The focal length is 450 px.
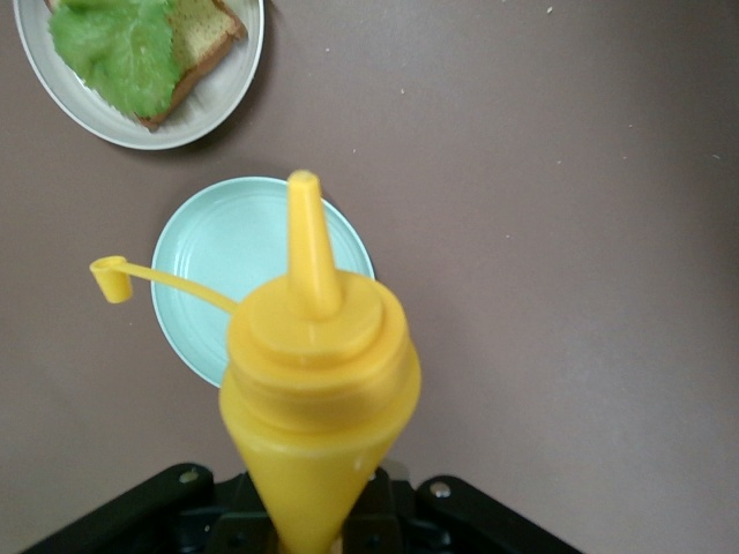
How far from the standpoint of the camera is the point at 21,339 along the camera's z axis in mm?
445

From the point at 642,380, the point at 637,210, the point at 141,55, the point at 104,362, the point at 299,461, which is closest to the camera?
the point at 299,461

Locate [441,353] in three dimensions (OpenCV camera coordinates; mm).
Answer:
(64, 69, 410)

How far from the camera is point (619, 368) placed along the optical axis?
399 mm

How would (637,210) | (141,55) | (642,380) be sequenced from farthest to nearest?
(642,380), (637,210), (141,55)

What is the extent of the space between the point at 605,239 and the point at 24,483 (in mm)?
640

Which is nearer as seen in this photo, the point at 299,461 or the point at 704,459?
the point at 299,461

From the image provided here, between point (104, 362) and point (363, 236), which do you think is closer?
point (363, 236)

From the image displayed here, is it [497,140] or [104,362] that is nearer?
[497,140]

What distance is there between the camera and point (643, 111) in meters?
0.352

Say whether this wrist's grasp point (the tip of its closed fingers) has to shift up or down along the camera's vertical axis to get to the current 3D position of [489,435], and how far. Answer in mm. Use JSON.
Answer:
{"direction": "down", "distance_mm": 90}

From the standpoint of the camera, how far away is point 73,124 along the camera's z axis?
393mm

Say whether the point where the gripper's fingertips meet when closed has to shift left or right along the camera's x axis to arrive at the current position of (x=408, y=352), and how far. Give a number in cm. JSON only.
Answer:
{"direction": "right", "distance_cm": 1.9}

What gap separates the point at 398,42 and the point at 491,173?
0.425 ft

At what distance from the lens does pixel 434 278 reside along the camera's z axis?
0.396 metres

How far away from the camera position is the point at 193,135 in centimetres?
36.2

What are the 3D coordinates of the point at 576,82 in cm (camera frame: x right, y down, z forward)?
(16.2, -15.6, 35.1)

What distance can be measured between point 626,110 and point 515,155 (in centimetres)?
9.1

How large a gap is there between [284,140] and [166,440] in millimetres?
325

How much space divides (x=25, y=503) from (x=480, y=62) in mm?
644

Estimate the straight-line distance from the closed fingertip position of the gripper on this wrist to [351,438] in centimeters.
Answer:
7.7

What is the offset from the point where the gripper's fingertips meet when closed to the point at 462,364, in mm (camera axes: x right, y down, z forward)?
(94, 19, 247)

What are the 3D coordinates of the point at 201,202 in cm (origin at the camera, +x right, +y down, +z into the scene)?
(-14.4, -6.4, 37.6)

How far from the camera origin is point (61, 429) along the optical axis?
46.4 centimetres

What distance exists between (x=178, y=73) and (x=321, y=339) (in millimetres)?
349

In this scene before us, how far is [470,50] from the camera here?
0.353 m

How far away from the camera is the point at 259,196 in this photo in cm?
37.9
